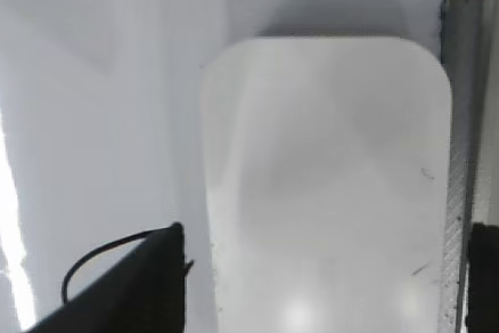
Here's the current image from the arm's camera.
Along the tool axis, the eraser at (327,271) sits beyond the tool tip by 2.3 cm.
